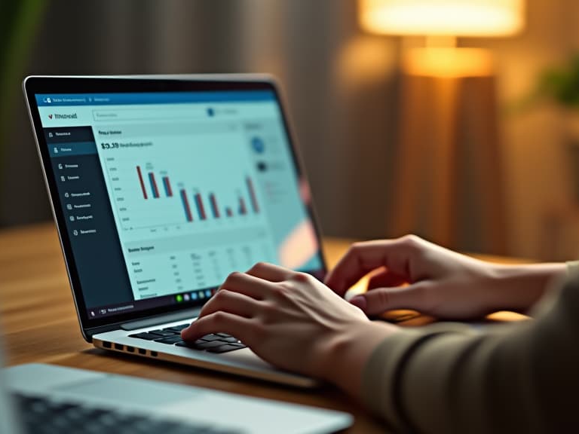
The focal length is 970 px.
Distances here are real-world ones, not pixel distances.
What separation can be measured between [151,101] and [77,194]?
17 cm

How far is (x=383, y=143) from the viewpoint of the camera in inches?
122

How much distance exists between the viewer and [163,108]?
1.05 metres

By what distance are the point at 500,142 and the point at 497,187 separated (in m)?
0.27

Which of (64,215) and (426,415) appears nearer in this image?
(426,415)

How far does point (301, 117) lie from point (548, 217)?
812 millimetres

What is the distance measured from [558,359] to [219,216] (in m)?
0.57

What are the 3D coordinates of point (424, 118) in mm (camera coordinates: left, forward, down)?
(-390, 2794, -285)

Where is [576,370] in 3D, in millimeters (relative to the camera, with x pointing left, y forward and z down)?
(-163, 545, 87)

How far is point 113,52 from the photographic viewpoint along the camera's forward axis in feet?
10.3

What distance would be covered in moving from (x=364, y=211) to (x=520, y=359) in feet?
8.37

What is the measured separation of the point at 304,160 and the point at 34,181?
0.98m

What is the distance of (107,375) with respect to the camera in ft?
2.45

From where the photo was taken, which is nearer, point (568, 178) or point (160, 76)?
point (160, 76)

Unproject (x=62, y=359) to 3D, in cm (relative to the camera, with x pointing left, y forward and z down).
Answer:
(20, 84, 12)

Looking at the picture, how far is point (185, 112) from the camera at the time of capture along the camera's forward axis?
1.08 m

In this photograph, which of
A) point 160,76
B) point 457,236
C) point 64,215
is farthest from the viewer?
point 457,236

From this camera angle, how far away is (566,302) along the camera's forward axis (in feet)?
1.83

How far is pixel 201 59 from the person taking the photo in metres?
3.01

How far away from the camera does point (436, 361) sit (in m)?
0.62

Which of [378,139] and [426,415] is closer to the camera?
[426,415]

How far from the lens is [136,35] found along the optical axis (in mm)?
3094

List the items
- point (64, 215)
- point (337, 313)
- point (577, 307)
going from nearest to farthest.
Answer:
point (577, 307)
point (337, 313)
point (64, 215)
